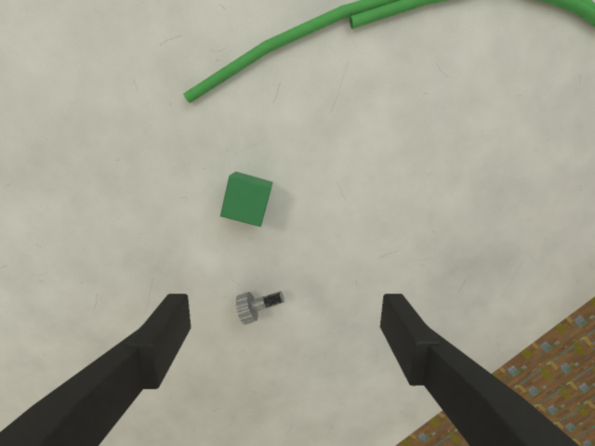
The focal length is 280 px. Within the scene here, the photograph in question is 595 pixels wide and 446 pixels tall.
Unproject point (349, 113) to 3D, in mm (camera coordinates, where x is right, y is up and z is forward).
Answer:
(36, 77, 196)

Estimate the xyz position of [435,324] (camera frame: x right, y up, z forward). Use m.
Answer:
(0.125, -0.092, 0.251)

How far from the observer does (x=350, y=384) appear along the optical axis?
0.870ft

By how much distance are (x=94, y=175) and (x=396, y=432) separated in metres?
0.364

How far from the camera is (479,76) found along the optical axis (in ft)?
0.634

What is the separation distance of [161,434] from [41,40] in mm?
338

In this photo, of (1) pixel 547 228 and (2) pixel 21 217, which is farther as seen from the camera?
(1) pixel 547 228

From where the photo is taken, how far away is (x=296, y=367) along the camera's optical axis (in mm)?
256

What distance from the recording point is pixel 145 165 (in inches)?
7.84

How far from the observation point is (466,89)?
0.640ft

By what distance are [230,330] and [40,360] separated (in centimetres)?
16.6

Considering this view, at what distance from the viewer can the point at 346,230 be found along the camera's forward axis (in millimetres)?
221

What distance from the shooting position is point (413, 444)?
1.346 metres

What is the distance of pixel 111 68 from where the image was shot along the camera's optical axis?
0.593 feet

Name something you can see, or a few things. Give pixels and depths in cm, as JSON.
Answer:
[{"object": "bolt", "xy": [252, 306], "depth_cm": 21.8}, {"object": "block", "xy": [245, 198], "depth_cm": 18.1}]

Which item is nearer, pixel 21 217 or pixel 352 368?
pixel 21 217

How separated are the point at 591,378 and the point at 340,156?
1.877 metres

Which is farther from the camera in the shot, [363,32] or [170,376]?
[170,376]
